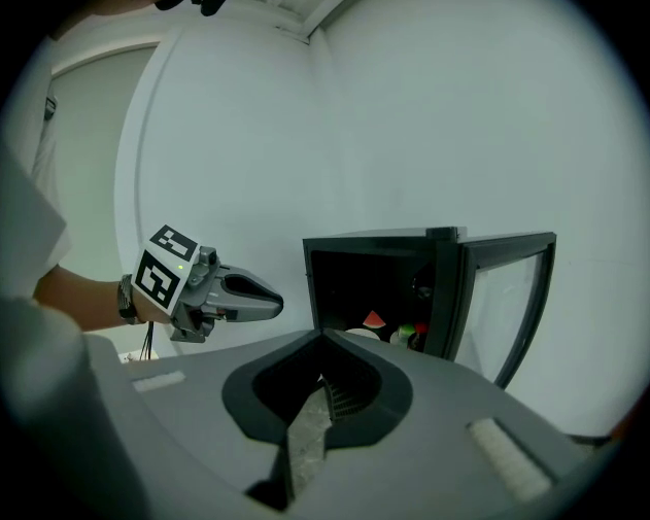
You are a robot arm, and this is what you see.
Camera distance of pixel (224,213) (inches)? Round it.
Answer:
Approx. 22 in
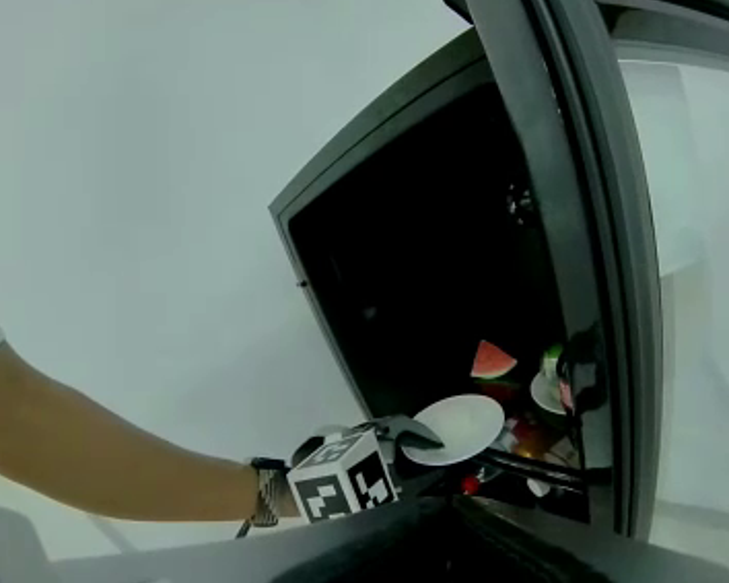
Camera distance of pixel (616,351) (inches)? Round it.
Answer:
Approx. 4 in
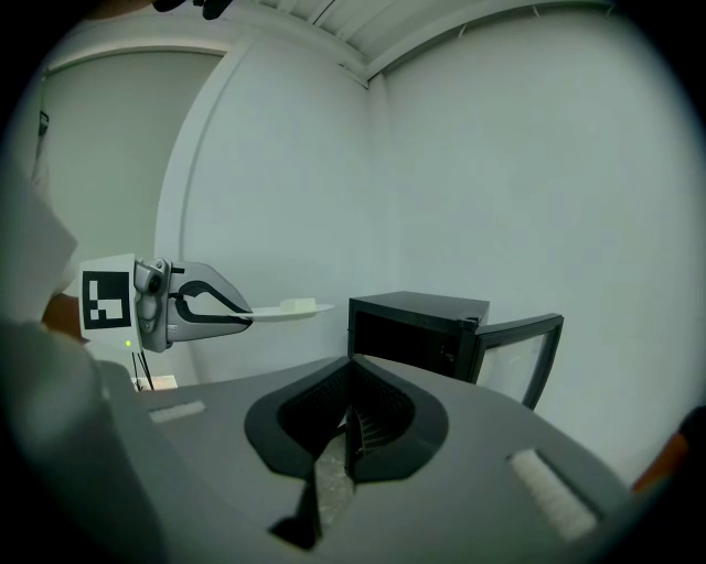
Camera distance of pixel (459,223) (inches)? Round it.
Answer:
Approx. 26 in
